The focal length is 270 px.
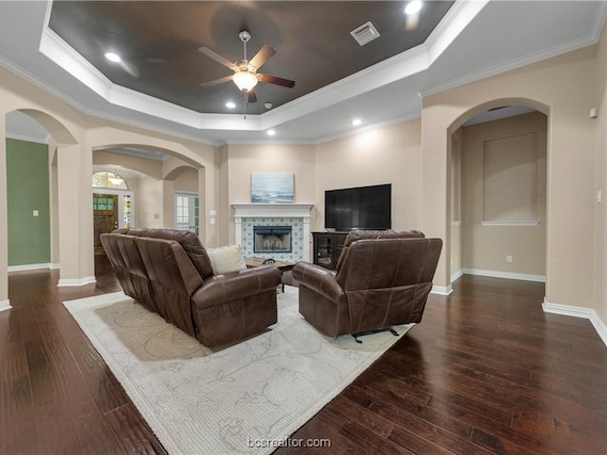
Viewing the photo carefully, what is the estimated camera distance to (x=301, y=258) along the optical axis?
6237 mm

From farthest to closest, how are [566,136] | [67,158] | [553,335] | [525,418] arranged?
[67,158] → [566,136] → [553,335] → [525,418]

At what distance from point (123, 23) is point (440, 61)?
11.8 feet

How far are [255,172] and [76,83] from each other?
341 cm

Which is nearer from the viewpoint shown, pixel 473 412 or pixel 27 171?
pixel 473 412

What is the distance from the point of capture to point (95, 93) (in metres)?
3.76

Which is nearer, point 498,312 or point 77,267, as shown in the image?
point 498,312

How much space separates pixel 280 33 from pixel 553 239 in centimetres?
385

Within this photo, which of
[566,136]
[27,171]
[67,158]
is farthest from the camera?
[27,171]

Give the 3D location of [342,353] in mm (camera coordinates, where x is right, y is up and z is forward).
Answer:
(299, -979, 2101)

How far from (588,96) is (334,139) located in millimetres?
3833

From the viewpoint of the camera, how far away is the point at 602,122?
2709 mm

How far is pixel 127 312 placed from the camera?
2.89m

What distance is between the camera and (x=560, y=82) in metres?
3.08

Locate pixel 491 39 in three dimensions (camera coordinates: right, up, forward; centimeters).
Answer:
(195, 196, 291)

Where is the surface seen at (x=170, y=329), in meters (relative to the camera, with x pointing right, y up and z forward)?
(-1.27, -0.97, 2.46)

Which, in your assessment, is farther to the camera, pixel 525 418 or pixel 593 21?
pixel 593 21

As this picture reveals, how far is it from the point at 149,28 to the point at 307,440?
3984 mm

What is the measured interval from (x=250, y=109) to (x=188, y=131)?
144 cm

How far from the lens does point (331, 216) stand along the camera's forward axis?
5.85m

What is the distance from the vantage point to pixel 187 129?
542cm

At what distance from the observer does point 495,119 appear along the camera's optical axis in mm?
5041

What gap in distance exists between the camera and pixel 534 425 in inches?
56.2
